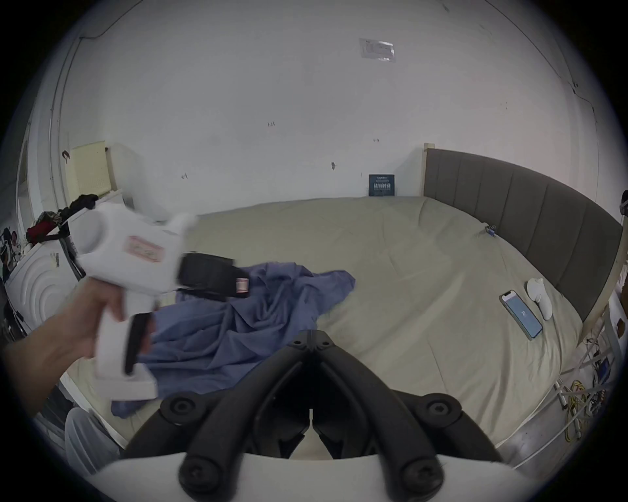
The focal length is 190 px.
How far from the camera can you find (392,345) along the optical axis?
262 millimetres

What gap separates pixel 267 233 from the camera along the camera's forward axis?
0.655 metres

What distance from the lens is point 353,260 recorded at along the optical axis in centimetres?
46.8

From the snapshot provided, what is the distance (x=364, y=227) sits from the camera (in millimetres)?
632

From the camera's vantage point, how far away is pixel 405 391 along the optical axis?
0.194 meters

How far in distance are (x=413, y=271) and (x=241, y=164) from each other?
1054 mm

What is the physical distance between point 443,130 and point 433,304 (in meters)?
1.253

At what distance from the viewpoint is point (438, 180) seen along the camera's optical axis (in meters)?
0.823

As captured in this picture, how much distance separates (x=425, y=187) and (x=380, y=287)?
36.27 inches

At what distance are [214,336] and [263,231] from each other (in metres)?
0.457

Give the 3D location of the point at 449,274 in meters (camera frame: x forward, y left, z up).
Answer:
(0.377, -0.332, -0.057)

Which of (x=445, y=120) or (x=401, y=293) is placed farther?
(x=445, y=120)

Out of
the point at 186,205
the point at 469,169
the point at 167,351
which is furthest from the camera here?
the point at 186,205

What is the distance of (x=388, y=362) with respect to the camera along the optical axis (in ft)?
0.780

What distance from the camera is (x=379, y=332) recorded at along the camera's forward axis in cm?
28.8

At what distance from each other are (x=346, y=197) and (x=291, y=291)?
2.790 ft

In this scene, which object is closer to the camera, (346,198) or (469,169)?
(469,169)

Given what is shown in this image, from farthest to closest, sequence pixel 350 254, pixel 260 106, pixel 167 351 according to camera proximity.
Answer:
pixel 260 106 > pixel 350 254 > pixel 167 351

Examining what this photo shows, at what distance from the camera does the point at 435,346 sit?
0.797ft

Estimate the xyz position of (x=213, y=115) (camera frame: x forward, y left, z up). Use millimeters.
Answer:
(809, 606, 816)

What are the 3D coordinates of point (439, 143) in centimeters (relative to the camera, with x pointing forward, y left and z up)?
(92.9, -84.6, 72.9)

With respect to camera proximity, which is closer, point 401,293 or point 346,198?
point 401,293

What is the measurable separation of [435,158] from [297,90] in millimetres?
862
